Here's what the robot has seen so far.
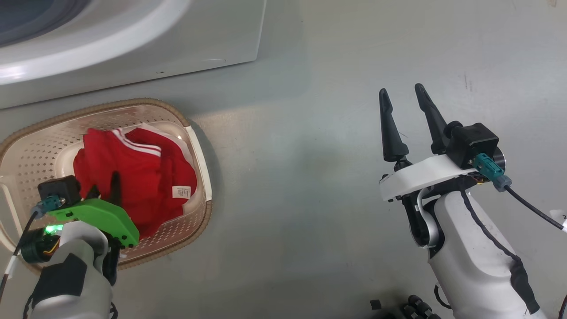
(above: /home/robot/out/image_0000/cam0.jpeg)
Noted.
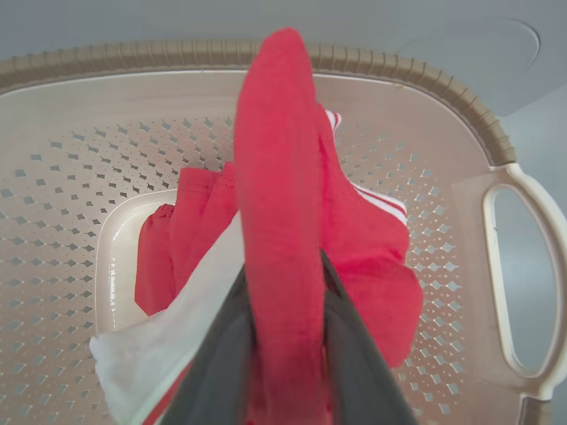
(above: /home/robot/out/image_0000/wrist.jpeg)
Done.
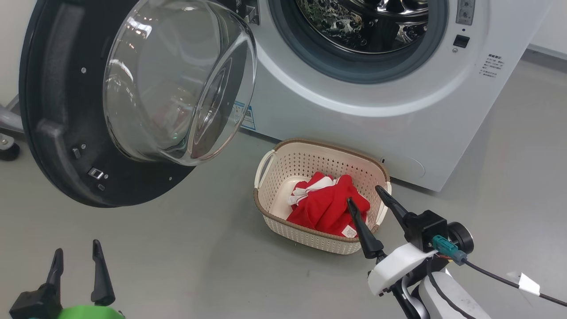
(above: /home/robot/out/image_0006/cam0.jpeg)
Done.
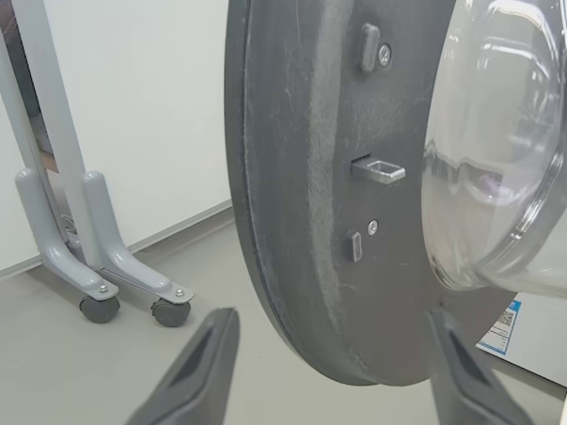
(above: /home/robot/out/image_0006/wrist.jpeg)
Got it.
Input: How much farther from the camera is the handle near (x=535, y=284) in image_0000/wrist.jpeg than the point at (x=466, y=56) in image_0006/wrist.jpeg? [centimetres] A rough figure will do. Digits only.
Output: 8
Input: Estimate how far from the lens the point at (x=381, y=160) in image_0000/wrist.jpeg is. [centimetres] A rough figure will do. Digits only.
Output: 17
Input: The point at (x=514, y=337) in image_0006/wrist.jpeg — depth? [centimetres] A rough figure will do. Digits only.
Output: 63
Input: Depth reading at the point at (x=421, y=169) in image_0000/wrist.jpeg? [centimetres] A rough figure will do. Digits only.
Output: 15
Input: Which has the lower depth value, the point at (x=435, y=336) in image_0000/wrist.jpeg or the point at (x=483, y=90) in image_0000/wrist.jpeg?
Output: point at (x=435, y=336) in image_0000/wrist.jpeg
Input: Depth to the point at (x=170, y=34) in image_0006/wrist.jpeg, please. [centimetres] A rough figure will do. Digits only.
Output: 85
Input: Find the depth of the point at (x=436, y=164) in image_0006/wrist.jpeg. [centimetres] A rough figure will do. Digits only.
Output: 21
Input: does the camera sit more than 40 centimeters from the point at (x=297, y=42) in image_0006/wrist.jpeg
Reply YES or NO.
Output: NO
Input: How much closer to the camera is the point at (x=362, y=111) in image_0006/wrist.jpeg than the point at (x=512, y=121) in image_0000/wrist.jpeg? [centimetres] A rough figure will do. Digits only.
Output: 13
